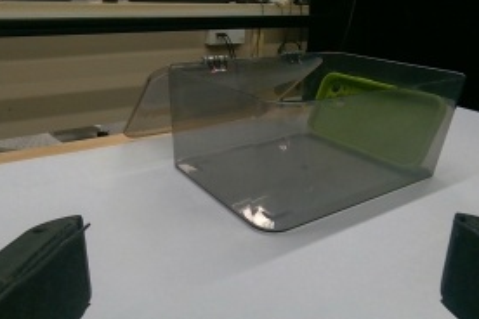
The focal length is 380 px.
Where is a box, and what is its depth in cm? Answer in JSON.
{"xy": [309, 130], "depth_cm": 25.1}
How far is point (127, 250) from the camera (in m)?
0.260
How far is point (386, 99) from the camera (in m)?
0.281
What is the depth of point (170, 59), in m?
1.468
